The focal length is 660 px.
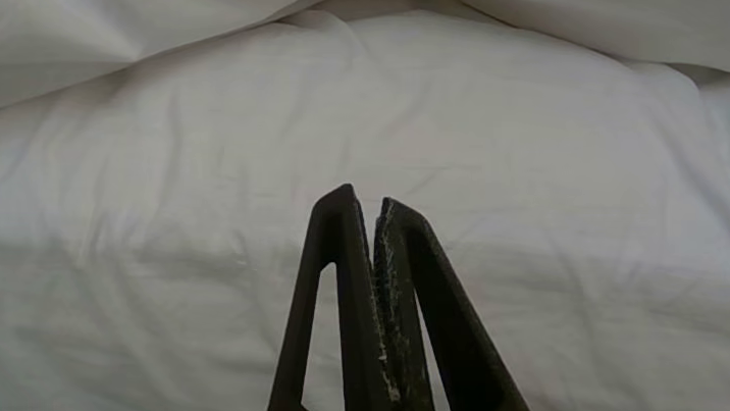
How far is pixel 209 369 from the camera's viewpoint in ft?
1.000

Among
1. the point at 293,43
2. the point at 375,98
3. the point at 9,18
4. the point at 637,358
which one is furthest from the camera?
the point at 293,43

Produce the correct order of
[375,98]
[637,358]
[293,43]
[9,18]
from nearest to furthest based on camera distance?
[9,18] < [637,358] < [375,98] < [293,43]

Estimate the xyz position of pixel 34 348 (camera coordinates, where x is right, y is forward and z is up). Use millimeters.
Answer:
(-164, 314, -71)

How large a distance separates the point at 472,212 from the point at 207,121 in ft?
0.419

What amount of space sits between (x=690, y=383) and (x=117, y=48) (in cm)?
29.0

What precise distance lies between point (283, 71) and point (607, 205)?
16.2cm

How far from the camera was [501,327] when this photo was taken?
29.0 centimetres

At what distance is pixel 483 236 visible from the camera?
0.281 metres

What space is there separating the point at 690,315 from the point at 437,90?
14.6 centimetres

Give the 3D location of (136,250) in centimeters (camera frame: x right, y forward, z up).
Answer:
(-10.2, 28.6, -2.0)

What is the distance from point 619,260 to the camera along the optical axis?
0.281 m

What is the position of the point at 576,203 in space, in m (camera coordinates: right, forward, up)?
(0.089, 0.287, 0.000)

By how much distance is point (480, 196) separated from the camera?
285 millimetres

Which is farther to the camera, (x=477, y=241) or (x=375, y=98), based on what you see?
(x=375, y=98)

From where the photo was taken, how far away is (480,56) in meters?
0.336

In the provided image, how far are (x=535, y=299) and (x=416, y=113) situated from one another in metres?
0.097

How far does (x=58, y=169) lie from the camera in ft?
0.975

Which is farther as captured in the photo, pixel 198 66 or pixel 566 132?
pixel 198 66

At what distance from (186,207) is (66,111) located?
0.286ft

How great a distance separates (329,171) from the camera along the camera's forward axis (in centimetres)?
28.8

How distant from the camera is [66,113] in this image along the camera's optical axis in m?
0.315

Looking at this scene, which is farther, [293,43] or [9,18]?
[293,43]
